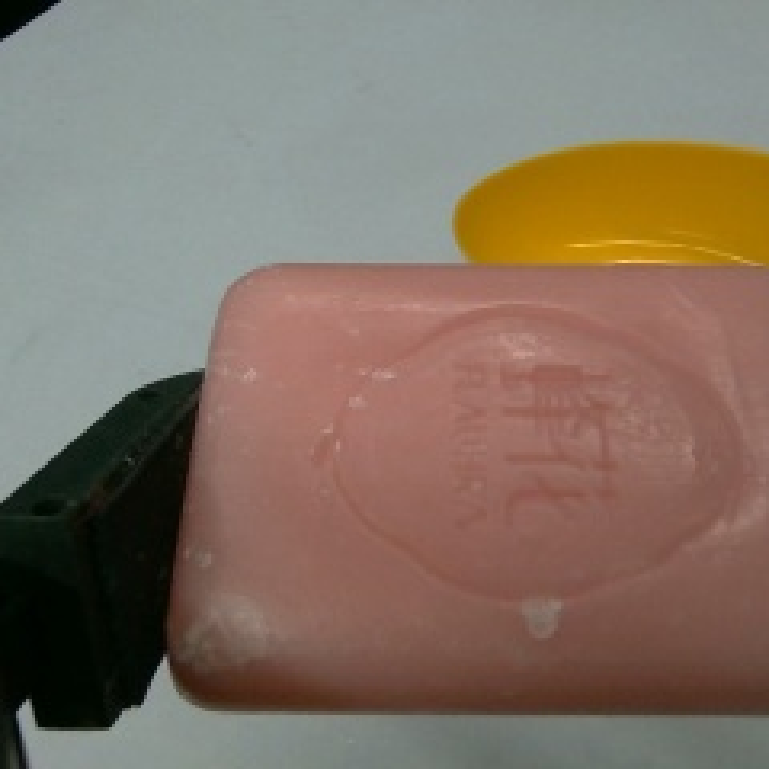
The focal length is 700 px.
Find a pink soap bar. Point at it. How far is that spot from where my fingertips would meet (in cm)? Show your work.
Where the fingertips would meet: pixel (502, 437), depth ≈ 11.2 cm
Pink soap bar: pixel (530, 504), depth ≈ 7.5 cm
Ahead = object depth - fingertip depth = 7.5 - 11.2 = -3.7 cm
Right of the fingertips ≈ 0.0 cm
Down from the fingertips ≈ 0.4 cm
Total distance = sqrt(ahead^2 + right^2 + down^2) = sqrt((-3.7)^2 + 0.0^2 + 0.4^2) = 3.7 cm
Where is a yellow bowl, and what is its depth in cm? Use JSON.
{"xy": [626, 200], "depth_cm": 21.7}
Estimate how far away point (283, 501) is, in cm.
7.6
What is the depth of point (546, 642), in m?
0.070
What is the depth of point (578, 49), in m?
0.357
